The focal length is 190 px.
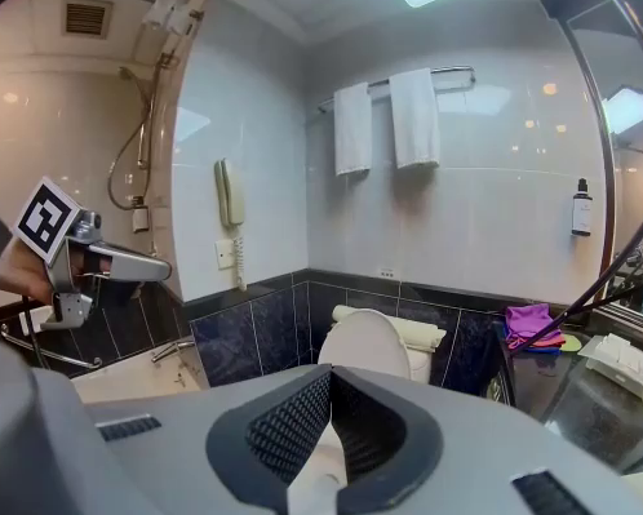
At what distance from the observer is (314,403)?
3.53 inches

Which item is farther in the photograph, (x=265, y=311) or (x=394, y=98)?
(x=265, y=311)

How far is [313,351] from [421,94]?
125.7 cm

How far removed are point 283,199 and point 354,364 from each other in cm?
70.1

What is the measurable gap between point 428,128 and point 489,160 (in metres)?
0.22

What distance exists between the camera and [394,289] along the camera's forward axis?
71.1 cm

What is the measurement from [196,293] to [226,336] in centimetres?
19.6

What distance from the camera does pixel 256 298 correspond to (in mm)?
739

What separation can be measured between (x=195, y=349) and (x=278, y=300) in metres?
0.38

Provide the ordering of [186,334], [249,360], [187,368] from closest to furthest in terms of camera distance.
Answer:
1. [186,334]
2. [249,360]
3. [187,368]

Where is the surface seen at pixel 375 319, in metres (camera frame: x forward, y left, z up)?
(0.577, -0.167, -0.194)

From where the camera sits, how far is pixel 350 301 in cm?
84.3

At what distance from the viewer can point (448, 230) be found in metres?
0.57

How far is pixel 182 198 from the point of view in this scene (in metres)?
0.50

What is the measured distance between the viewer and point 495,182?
1.500 feet

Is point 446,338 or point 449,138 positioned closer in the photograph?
point 449,138

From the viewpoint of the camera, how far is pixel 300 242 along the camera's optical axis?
91.2 centimetres

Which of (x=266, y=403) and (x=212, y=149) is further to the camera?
(x=212, y=149)

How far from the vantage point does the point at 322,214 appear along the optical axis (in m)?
0.87

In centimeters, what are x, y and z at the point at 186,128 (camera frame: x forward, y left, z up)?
(46.8, 40.6, 38.9)

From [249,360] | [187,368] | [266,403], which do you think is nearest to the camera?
[266,403]

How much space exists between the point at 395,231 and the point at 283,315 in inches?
23.72

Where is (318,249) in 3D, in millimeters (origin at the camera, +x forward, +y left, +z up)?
(912, 15, 36)
